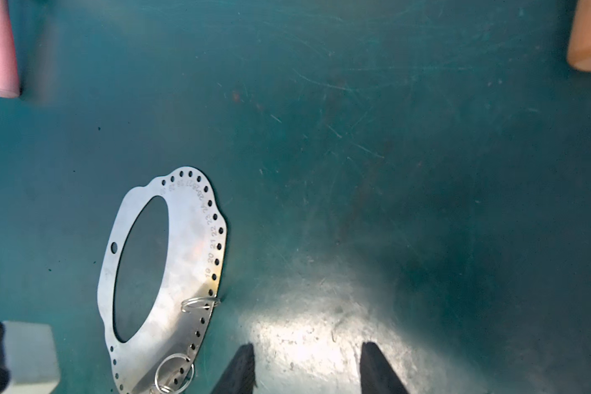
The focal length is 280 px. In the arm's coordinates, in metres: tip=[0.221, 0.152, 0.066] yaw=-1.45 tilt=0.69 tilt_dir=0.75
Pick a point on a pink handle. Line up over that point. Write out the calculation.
Pink handle: pixel (2, 84)
Where the gripper would land: (347, 309)
Gap right in the picture ≈ -0.367 m
Gap up in the picture ≈ 0.178 m
Picture right, in the arm's axes = (cos(yaw), sin(yaw)) = (cos(-1.45), sin(-1.45)) = (0.121, -0.993)
Picture up, in the arm's axes = (-sin(yaw), cos(yaw)) = (0.993, 0.121)
Move = gap right · picture right + gap up · picture up = -0.367 · (0.121, -0.993) + 0.178 · (0.993, 0.121) = (0.132, 0.386) m
New position = tip + move = (0.221, 0.152) + (0.132, 0.386) = (0.353, 0.538) m
Distance to move = √(0.132² + 0.386²) = 0.408 m
Lined up before moving (within 0.02 m)? 0.408 ≥ 0.02, so no
